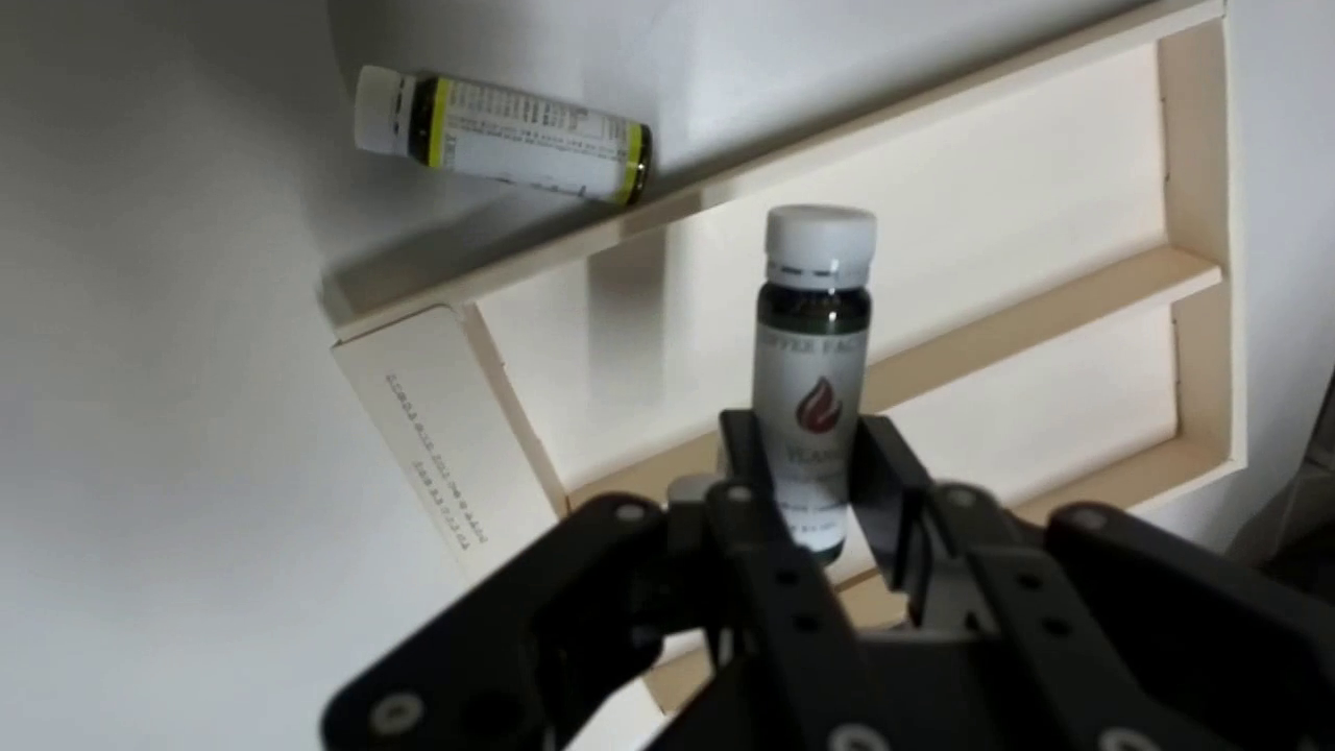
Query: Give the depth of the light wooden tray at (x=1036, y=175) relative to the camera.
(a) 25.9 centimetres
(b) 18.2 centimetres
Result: (a) 25.9 centimetres
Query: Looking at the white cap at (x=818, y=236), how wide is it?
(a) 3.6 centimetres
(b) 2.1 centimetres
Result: (b) 2.1 centimetres
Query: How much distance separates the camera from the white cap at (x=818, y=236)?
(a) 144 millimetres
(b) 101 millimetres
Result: (a) 144 millimetres
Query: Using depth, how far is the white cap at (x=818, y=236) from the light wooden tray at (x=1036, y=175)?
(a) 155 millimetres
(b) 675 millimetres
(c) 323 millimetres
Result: (a) 155 millimetres
